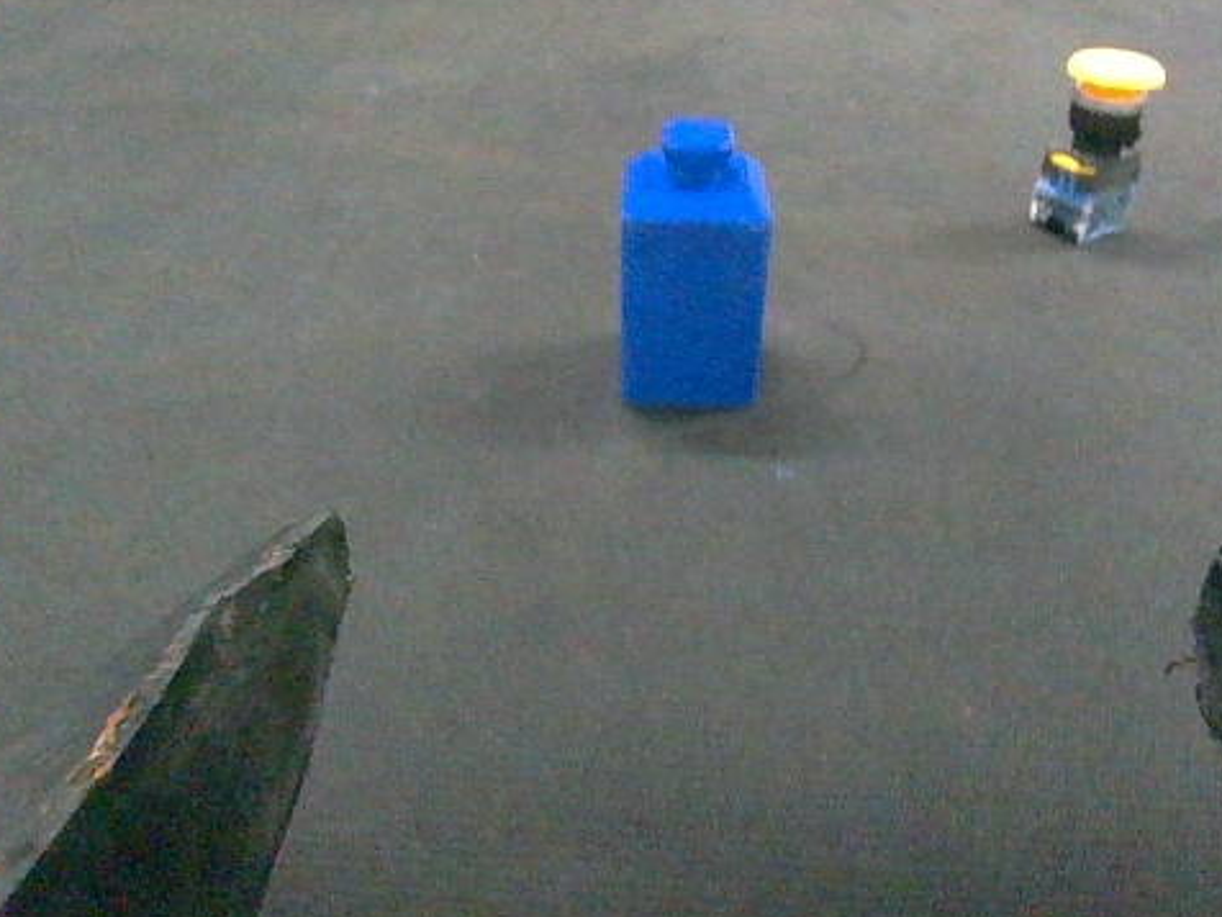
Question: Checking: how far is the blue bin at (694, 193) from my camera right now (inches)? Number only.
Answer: 13.0

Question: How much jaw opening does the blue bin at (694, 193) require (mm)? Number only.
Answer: 46

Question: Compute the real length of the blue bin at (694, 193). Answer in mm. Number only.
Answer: 98

